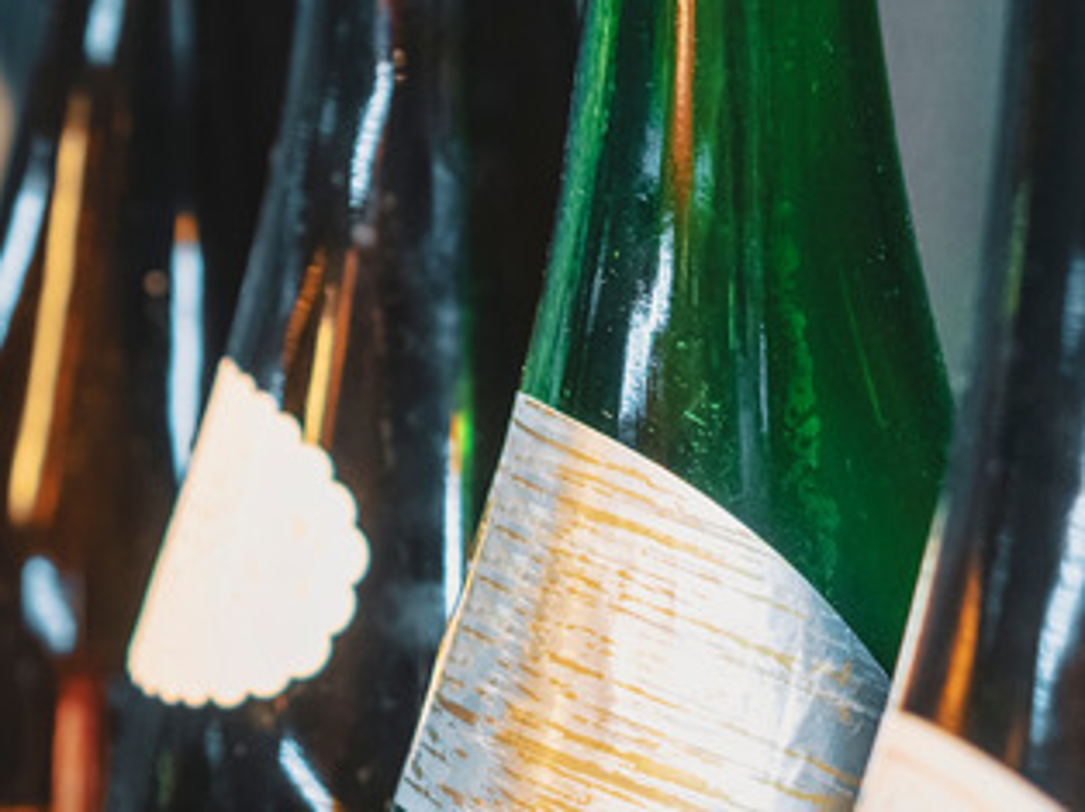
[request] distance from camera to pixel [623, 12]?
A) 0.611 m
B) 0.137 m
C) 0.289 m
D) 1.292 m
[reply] A)
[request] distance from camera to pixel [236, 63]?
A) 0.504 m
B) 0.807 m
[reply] B)
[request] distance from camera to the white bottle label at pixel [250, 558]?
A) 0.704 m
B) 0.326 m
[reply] A)
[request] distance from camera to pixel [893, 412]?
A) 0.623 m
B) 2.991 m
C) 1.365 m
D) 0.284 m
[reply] A)
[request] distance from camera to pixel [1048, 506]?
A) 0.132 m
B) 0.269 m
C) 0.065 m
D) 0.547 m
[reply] D)
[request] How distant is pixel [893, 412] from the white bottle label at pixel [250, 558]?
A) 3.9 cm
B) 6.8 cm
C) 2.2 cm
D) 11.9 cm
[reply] D)
